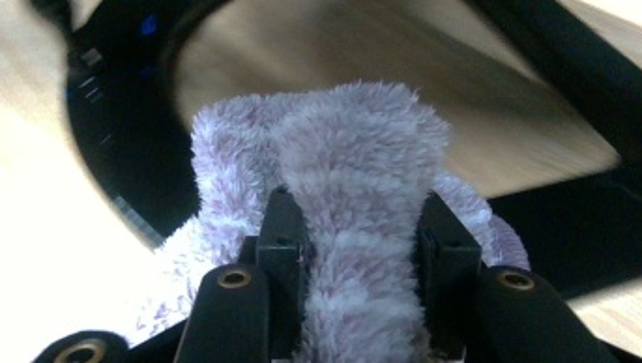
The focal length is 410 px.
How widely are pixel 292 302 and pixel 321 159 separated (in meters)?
0.033

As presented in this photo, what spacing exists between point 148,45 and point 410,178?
0.549 ft

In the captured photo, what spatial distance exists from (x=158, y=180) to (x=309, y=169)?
3.29 inches

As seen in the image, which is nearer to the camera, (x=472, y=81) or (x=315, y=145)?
(x=315, y=145)

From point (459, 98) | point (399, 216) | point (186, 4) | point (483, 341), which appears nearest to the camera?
point (483, 341)

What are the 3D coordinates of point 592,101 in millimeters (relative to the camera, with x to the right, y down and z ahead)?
(121, -35, 185)

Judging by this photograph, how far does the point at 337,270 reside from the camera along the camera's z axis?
8.0 centimetres

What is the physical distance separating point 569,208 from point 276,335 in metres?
0.125

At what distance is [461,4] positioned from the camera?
23.8 centimetres

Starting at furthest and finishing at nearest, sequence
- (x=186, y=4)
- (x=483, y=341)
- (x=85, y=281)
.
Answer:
1. (x=186, y=4)
2. (x=85, y=281)
3. (x=483, y=341)

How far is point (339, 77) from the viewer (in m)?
0.195

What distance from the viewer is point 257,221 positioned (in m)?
0.097

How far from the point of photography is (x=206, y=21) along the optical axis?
0.223 metres

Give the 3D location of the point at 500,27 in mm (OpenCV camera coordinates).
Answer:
(96, -82, 223)

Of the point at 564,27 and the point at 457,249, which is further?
the point at 564,27

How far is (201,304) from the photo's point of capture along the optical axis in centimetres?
6.3

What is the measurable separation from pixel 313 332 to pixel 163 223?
8.2cm

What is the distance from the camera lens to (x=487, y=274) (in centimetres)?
7.3

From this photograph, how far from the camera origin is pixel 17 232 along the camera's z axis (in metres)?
0.139

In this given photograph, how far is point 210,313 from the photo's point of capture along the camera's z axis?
6.1 centimetres

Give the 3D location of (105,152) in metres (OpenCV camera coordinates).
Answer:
(-0.086, -0.012, 0.160)

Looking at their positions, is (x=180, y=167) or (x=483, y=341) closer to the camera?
(x=483, y=341)

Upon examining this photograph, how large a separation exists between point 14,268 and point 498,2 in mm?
257
